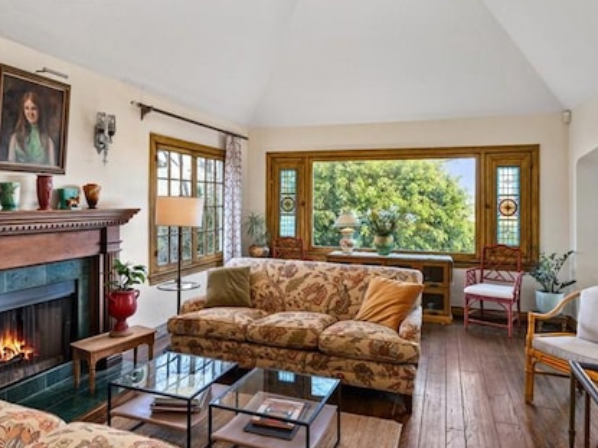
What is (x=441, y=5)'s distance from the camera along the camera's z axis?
162 inches

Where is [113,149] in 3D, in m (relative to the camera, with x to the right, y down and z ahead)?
(-1.71, -0.69, 3.94)

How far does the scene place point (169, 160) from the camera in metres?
4.83

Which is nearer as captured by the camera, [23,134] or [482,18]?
[23,134]

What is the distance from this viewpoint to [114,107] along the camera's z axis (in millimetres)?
3946

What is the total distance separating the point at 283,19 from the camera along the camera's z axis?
4.43 metres

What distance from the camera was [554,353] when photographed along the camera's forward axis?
3.00 metres

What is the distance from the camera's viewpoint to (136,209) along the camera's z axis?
13.0 feet

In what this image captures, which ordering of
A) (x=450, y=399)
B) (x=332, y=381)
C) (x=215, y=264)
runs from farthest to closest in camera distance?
(x=215, y=264) → (x=450, y=399) → (x=332, y=381)

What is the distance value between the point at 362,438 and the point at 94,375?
6.71 ft

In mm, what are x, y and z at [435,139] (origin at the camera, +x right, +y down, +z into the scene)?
(1824, -1145, 5706)

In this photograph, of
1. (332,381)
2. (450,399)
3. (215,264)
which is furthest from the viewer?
(215,264)

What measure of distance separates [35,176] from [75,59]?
3.30 feet

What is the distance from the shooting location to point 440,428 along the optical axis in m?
2.84

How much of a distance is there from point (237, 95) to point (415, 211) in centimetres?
295

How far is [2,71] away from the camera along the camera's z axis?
286 cm

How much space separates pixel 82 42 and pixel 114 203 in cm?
142

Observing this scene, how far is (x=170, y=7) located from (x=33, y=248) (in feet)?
7.04

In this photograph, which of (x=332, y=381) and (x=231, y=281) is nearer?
(x=332, y=381)

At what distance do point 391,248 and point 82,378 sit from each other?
370 centimetres

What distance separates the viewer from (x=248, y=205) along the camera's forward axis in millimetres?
6604

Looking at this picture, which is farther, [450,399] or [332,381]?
[450,399]

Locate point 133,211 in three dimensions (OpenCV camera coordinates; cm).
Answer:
(-151, -13, 394)
